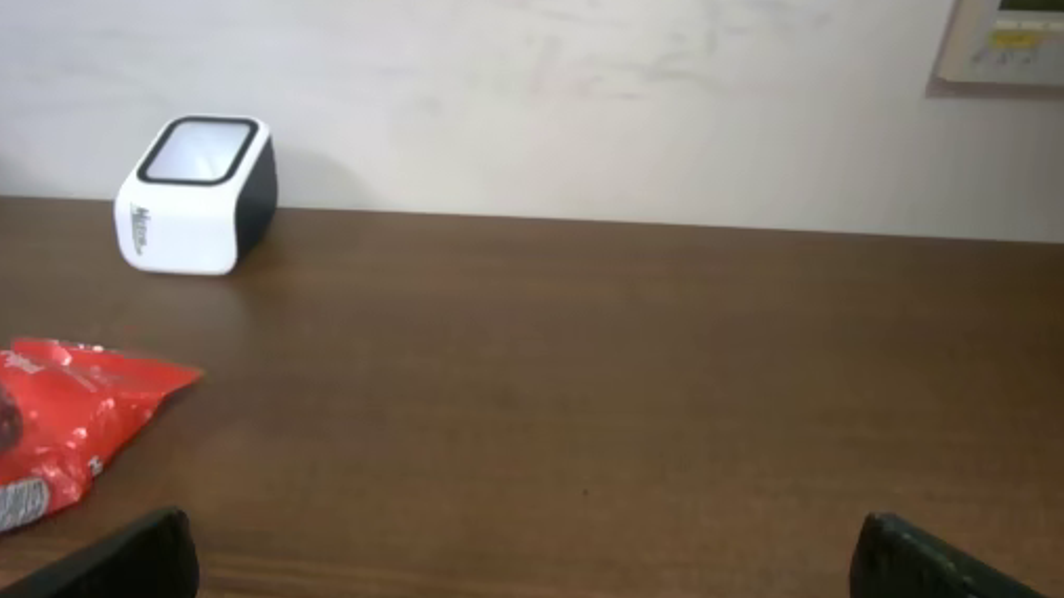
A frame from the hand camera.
If the camera pans left, does the scanner leave the frame later or earlier than whatever is at the centre right now?
A: later
B: earlier
A: later

If this photo were cut into a left photo and a right photo, which one, right or left, would the scanner mostly fit into?
A: right
B: left
B: left

